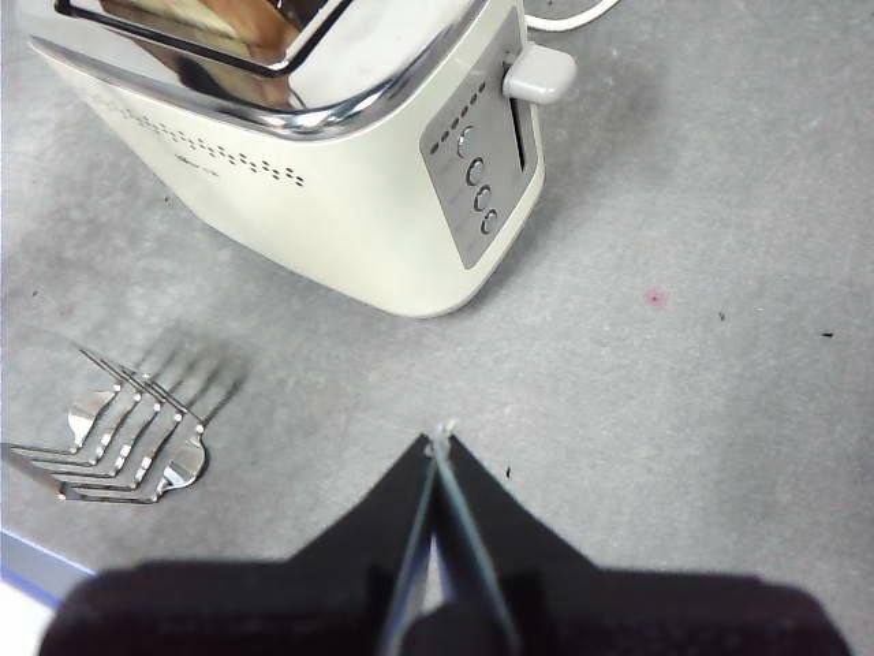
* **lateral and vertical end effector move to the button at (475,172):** 1.4 centimetres to the right, 3.4 centimetres up
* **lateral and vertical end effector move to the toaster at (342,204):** 4.6 centimetres to the left, 2.5 centimetres up
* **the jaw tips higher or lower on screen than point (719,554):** higher
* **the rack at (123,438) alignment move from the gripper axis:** 20.7 centimetres to the left, 13.9 centimetres down
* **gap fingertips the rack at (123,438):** 33.9 centimetres
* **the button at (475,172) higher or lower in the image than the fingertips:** higher
